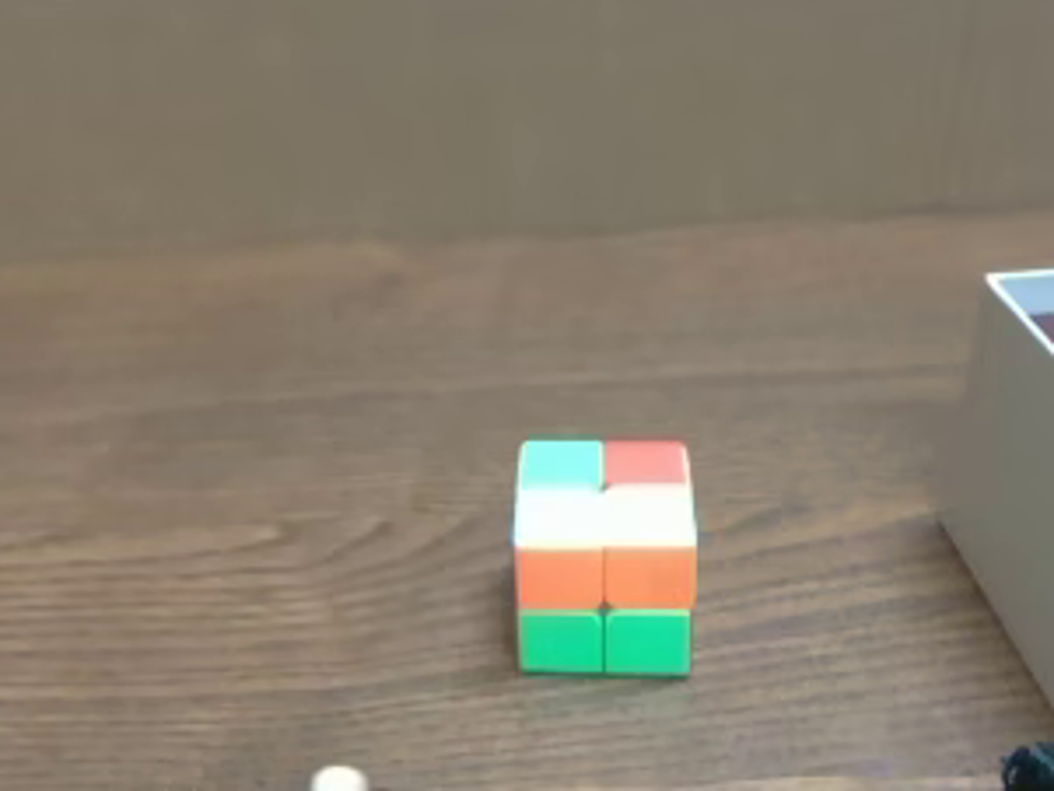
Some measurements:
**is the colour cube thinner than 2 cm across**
No.

